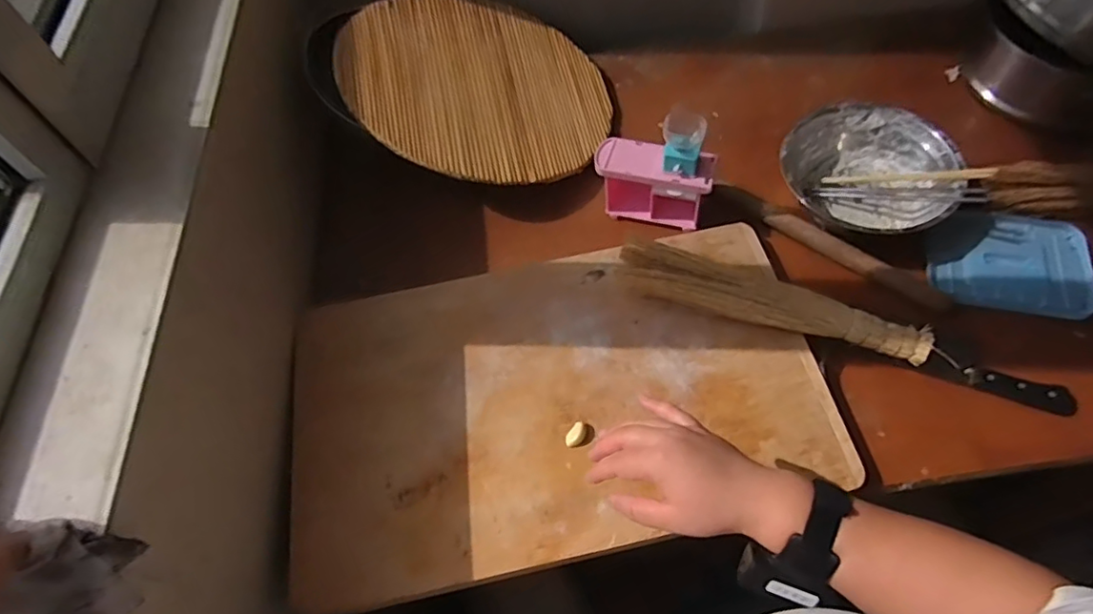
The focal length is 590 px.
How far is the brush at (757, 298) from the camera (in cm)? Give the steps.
Opposite edges: (619, 258), (931, 353)
Real span parallel to the image plane ≈ 38.4 cm
Apparent span = √((931 - 619)² + (353 - 258)²) = 326 px
Depth = focal length · real span / apparent span = 590 · 38.4 / 326 = 69.5 cm
